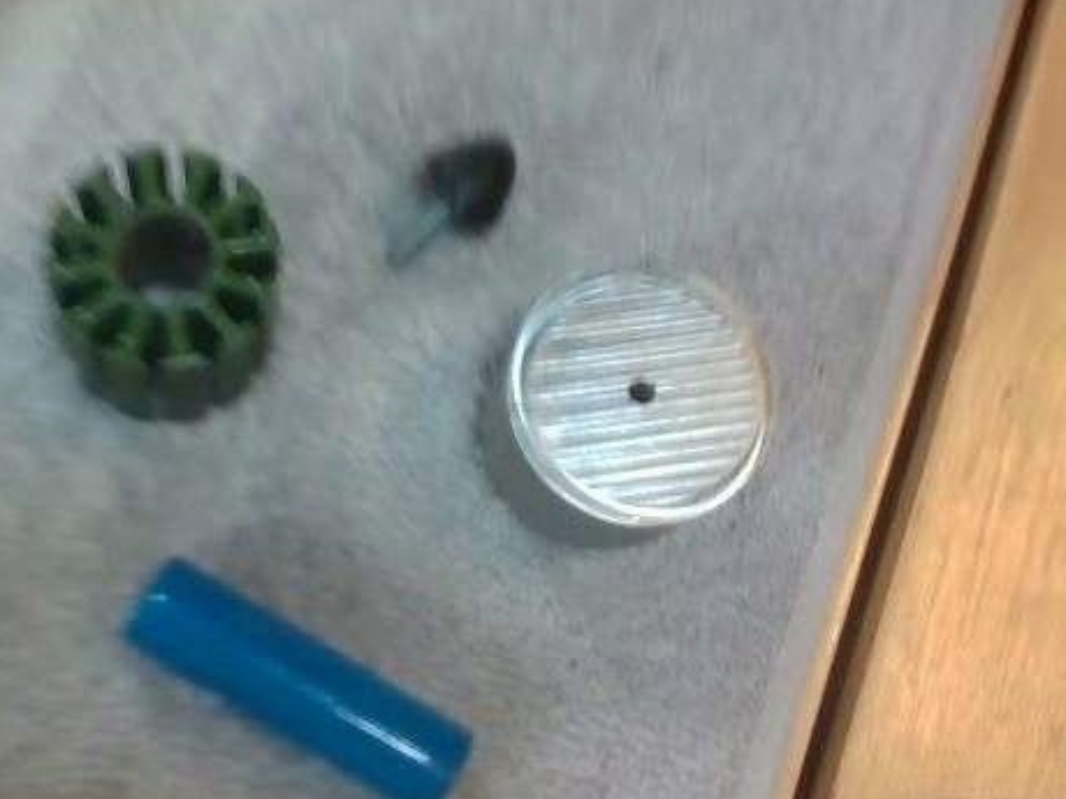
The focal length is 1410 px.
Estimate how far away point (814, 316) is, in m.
0.28
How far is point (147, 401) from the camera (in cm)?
24.7
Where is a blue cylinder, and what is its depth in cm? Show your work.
Position in the image: (297, 688)
Edges: (143, 595), (455, 782)
Size in the image = sqrt((455 - 143)^2 + (782 - 595)^2) = 364 px
True size ≈ 6.1 cm
Depth = focal length * true size / size in the image = 1410 * 6.1 / 364 = 23.6 cm
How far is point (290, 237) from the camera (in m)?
0.27
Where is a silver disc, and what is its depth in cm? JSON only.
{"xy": [638, 397], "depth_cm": 24.3}
